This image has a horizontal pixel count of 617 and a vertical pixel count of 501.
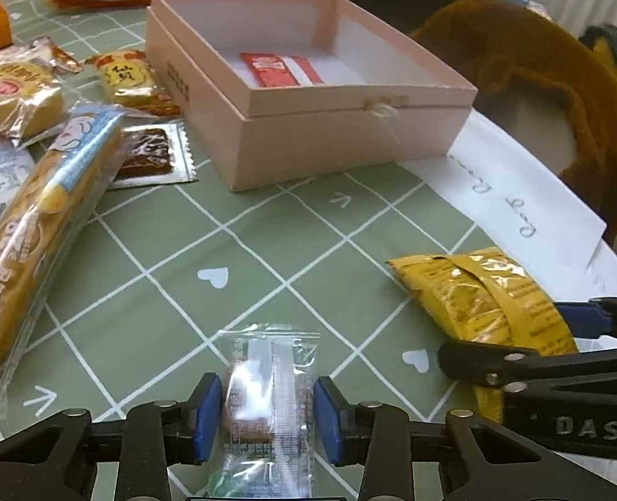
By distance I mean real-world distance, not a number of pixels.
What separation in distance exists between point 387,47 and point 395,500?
0.384m

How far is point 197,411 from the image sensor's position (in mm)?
100

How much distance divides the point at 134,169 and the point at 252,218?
0.261 feet

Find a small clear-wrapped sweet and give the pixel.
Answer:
[267,392]

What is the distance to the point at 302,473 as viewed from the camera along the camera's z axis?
0.126m

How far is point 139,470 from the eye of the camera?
0.065 m

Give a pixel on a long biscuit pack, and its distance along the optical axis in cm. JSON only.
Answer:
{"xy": [31, 254], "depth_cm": 14.8}

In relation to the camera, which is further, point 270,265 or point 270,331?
point 270,265

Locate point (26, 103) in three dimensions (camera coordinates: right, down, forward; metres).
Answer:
(-0.170, -0.096, 0.201)

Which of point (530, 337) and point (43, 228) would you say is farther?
point (530, 337)

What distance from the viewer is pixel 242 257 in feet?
0.695

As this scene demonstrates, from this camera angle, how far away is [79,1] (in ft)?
1.233

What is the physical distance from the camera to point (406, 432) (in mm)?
85

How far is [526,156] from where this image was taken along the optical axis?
1.241ft

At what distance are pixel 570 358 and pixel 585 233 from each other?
0.274m

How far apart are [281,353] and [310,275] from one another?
68 mm

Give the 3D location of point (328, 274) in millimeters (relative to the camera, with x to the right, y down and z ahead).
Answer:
(10, 13, 218)

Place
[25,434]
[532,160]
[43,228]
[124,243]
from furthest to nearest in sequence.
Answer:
[532,160]
[124,243]
[43,228]
[25,434]

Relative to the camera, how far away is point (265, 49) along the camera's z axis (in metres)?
0.386
